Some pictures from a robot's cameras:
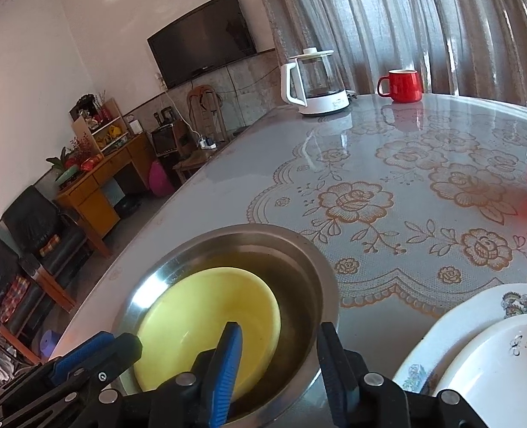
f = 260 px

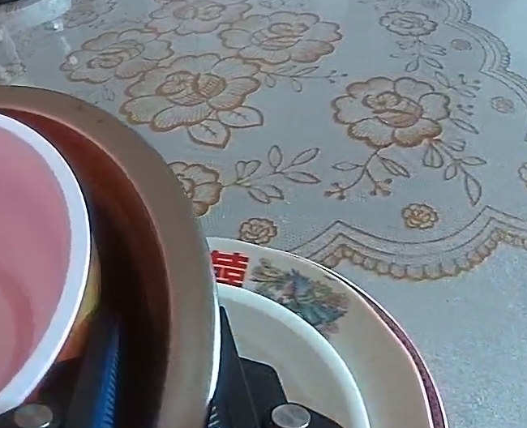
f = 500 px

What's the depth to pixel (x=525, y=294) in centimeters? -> 23.8
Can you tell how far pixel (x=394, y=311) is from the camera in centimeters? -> 24.1
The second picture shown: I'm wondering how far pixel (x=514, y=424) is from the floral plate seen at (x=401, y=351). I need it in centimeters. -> 7.7
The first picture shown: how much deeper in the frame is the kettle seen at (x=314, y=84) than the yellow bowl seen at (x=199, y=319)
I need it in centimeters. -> 39.2
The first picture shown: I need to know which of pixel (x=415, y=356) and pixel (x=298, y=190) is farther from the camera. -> pixel (x=298, y=190)
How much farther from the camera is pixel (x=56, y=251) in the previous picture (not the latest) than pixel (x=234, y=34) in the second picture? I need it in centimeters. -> 136.6
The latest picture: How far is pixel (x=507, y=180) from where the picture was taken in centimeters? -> 29.5
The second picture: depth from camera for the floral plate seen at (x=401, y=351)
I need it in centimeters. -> 18.2
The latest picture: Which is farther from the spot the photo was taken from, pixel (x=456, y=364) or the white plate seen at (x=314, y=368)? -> pixel (x=456, y=364)
